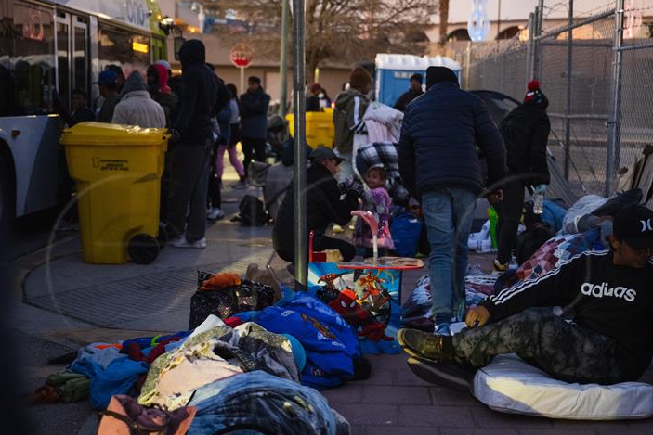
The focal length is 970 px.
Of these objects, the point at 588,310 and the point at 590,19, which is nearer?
the point at 588,310

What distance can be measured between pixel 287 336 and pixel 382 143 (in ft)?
18.1

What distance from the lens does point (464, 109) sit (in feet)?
21.7

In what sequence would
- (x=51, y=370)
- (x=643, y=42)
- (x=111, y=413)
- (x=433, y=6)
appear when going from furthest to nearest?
(x=433, y=6), (x=643, y=42), (x=51, y=370), (x=111, y=413)

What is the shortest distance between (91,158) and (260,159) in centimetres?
819

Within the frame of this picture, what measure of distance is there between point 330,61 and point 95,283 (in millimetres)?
36899

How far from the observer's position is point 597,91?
1176 cm

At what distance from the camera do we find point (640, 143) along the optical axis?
938cm

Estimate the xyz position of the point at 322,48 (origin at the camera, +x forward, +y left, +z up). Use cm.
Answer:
(3801, 14, 659)

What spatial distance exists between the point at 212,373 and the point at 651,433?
7.22ft

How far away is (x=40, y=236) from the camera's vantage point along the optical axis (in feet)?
38.7

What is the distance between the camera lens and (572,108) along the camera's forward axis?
13.1 m

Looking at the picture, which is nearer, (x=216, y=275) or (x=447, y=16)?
(x=216, y=275)

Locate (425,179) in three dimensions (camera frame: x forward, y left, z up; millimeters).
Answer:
(6573, -672, 258)

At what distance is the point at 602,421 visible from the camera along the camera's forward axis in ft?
16.2

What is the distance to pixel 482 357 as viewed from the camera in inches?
203

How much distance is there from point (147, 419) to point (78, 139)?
6.09m

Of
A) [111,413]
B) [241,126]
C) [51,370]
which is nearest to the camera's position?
[111,413]

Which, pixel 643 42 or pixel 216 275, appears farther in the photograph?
pixel 643 42

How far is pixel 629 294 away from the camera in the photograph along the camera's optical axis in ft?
16.4

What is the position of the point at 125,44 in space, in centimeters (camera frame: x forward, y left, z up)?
(1548, 318, 275)

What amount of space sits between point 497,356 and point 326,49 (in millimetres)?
34156

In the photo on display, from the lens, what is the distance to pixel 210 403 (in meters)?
4.33
